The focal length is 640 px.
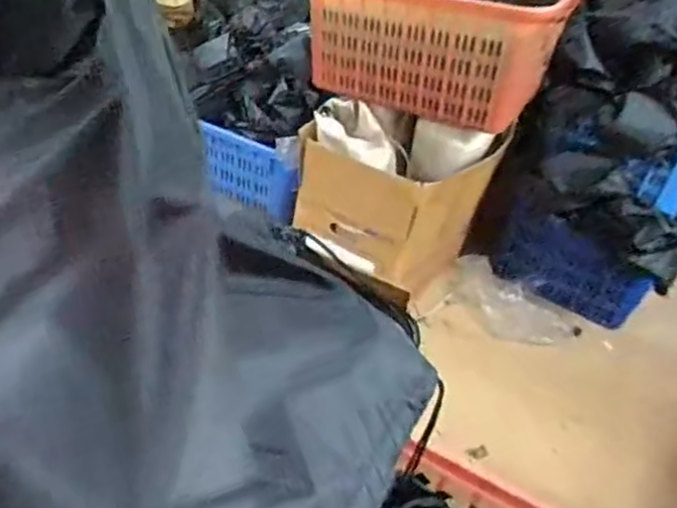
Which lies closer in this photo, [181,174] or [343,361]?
[181,174]

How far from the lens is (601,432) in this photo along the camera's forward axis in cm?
159.7

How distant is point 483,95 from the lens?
1443 millimetres

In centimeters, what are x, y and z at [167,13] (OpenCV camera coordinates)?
(-51.5, -72.7, 183.2)

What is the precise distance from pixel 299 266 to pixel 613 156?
1.206 meters

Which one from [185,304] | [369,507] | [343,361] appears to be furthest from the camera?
[343,361]

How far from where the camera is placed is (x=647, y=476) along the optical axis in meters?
1.544

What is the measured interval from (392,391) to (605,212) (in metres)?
1.169

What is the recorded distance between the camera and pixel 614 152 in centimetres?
159.0

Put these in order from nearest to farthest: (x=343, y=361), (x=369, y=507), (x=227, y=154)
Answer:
(x=369, y=507)
(x=343, y=361)
(x=227, y=154)

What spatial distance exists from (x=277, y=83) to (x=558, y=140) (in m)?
0.716

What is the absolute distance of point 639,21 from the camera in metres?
1.540

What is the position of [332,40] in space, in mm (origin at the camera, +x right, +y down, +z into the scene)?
(-19, -521, 1553)

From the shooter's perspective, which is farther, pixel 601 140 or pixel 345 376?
pixel 601 140

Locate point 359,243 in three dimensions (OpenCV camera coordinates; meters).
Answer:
(0.041, -0.028, 1.577)

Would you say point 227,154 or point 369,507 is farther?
point 227,154

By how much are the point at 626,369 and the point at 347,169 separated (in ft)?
2.787

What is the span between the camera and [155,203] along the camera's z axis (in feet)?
0.934

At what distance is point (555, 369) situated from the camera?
1.718 metres

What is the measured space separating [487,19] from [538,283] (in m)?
0.803

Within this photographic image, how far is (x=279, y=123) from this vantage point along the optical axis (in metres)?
1.736

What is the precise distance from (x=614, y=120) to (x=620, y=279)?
413 mm

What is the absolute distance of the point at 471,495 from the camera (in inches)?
42.20
